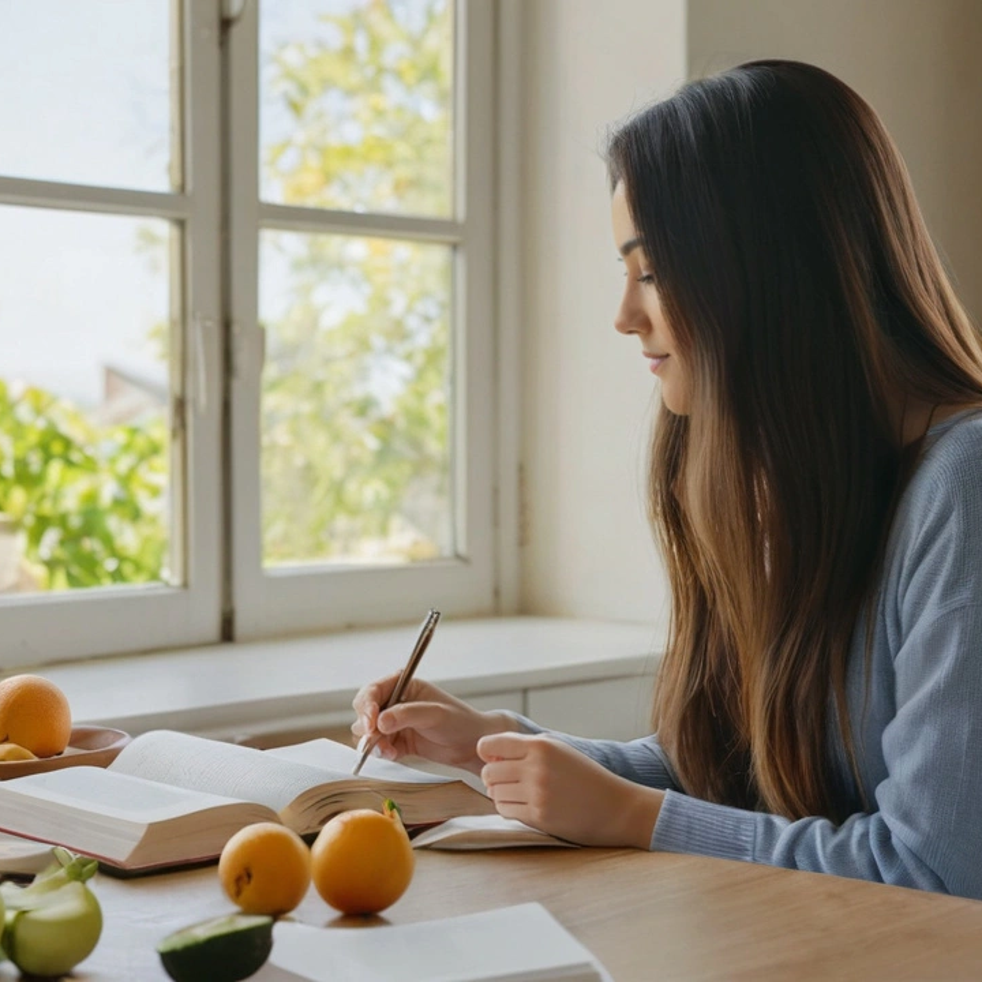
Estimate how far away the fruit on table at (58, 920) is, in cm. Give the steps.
Edges: (54, 846), (54, 978)
Physical size ≈ 7.4 cm
Size in pixels = 978 - 846 = 132 px
Focal length ≈ 1650 px
Depth = focal length · physical size / size in pixels = 1650 · 7.4 / 132 = 92.5 cm
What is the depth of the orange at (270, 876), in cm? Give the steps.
Edges: (264, 822), (264, 915)
Physical size ≈ 6.1 cm
Size in pixels = 915 - 822 = 93 px
Depth = focal length · physical size / size in pixels = 1650 · 6.1 / 93 = 108.2 cm
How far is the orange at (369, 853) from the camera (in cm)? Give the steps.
Edges: (362, 809), (362, 917)
Physical size ≈ 7.0 cm
Size in pixels = 917 - 809 = 108 px
Depth = focal length · physical size / size in pixels = 1650 · 7.0 / 108 = 106.9 cm
